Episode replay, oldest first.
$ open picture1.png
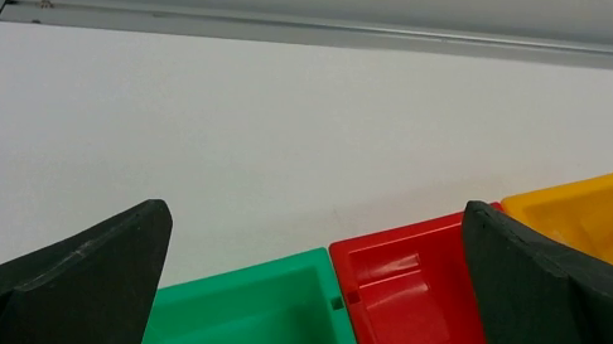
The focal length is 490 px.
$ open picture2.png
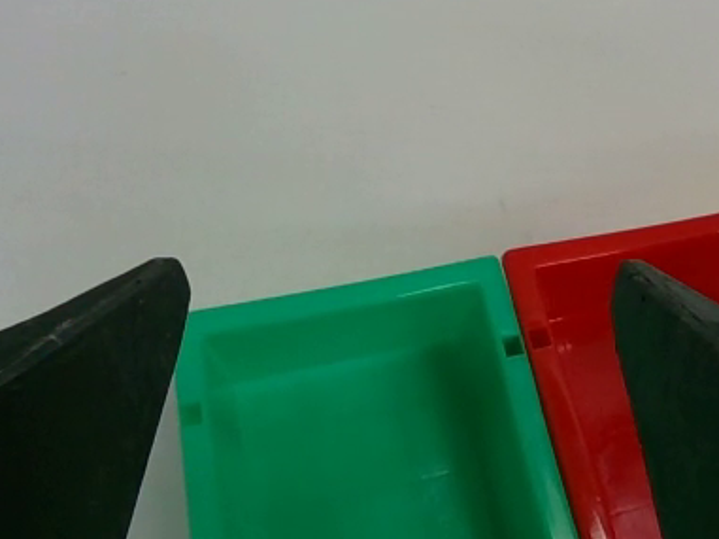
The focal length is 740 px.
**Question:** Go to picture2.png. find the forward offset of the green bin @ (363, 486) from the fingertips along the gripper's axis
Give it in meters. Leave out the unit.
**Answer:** 0.016

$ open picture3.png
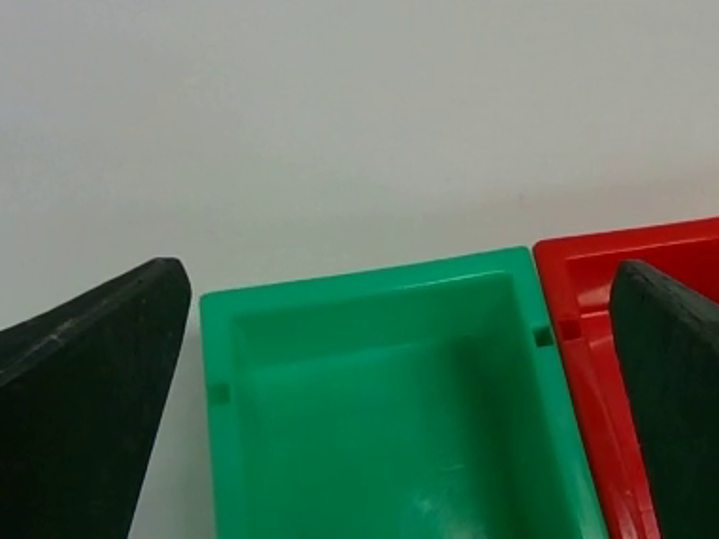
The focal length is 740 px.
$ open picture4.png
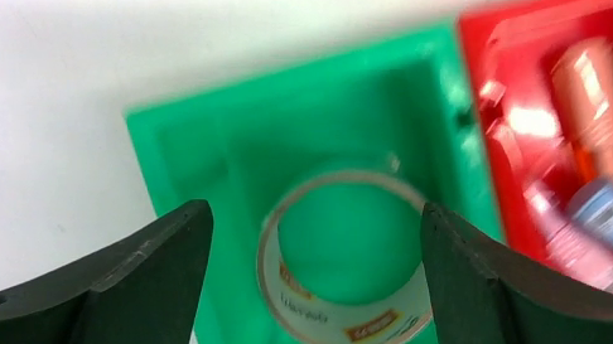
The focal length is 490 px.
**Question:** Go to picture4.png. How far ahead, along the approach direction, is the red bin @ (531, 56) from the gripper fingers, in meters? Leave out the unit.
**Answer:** 0.106

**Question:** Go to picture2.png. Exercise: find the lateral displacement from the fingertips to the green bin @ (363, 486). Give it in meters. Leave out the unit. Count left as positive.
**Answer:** +0.019

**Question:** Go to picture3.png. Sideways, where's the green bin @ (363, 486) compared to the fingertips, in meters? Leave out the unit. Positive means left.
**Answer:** +0.018

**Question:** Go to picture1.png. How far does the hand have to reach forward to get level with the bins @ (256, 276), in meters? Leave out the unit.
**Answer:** 0.041

